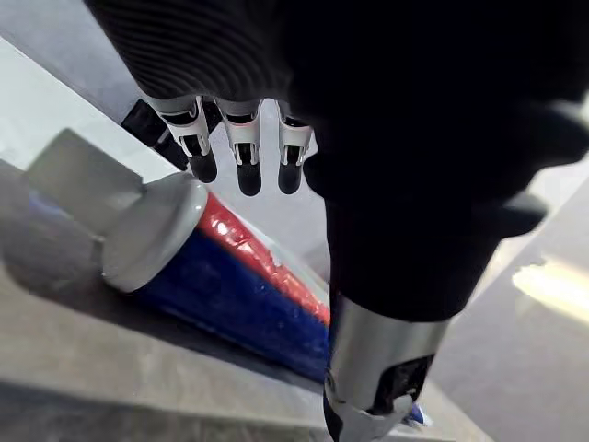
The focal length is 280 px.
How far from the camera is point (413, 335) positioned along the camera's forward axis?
6.7 centimetres

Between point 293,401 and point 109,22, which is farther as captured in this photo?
point 293,401

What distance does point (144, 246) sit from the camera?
0.084m

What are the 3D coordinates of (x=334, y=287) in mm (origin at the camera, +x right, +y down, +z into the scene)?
(9, 16, 75)

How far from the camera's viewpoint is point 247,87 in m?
0.076

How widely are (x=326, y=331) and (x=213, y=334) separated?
0.062m

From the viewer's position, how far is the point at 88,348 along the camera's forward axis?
69 mm

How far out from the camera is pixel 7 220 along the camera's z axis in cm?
8.1

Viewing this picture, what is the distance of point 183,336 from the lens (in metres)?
0.098

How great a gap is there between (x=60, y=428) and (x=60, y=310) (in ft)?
0.101

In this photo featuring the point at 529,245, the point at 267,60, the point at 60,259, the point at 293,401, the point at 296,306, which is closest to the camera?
the point at 267,60

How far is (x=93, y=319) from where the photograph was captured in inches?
3.00

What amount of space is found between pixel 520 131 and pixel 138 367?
0.100m

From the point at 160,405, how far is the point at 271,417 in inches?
1.62

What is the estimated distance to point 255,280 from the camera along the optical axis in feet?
0.371

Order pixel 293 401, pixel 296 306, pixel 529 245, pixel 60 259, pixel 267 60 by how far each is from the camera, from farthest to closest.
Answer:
pixel 529 245 → pixel 296 306 → pixel 293 401 → pixel 60 259 → pixel 267 60

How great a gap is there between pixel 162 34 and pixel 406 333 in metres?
0.093

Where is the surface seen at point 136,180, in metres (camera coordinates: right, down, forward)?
(-0.060, -0.017, 0.100)

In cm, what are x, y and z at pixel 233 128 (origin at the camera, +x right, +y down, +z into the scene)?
(-3.9, -5.8, 15.9)

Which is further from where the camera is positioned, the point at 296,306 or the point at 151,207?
the point at 296,306

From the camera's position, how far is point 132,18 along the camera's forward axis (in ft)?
0.205

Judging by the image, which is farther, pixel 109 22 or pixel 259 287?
pixel 259 287

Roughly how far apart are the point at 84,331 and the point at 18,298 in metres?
0.016
